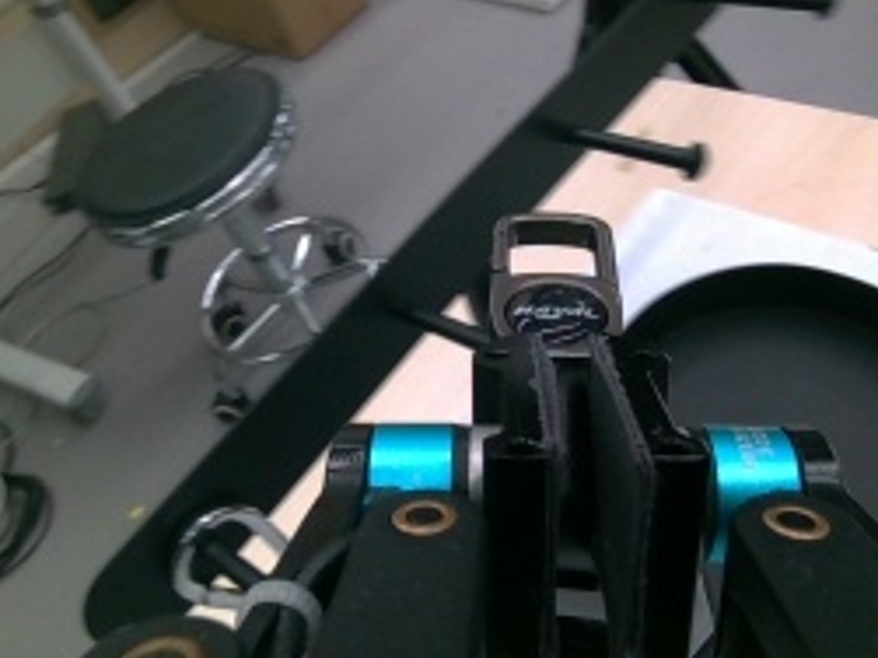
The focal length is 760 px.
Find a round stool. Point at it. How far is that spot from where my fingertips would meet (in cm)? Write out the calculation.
Where the fingertips would meet: pixel (554, 414), depth ≈ 11.4 cm
Round stool: pixel (183, 166), depth ≈ 95.3 cm
Forward = object depth - fingertip depth = 95.3 - 11.4 = 83.9 cm
Right of the fingertips ≈ -39.6 cm
Down from the fingertips ≈ -25.7 cm
Total distance = sqrt(forward^2 + right^2 + down^2) = sqrt(83.9^2 + (-39.6)^2 + (-25.7)^2) = 96.3 cm
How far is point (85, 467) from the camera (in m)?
1.306
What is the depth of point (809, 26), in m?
1.521
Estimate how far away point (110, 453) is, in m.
1.310
